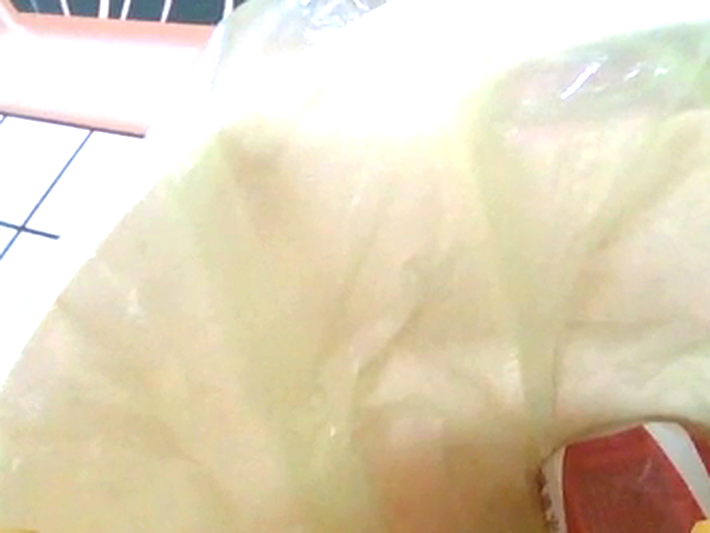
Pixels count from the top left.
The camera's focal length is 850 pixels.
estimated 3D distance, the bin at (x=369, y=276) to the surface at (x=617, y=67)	73 millimetres.
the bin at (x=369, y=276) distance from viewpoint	204 millimetres.
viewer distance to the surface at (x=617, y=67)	182 millimetres.
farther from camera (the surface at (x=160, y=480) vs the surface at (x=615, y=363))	The surface at (x=615, y=363).
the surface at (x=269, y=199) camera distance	175 millimetres.
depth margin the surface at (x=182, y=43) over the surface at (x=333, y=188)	349 millimetres.
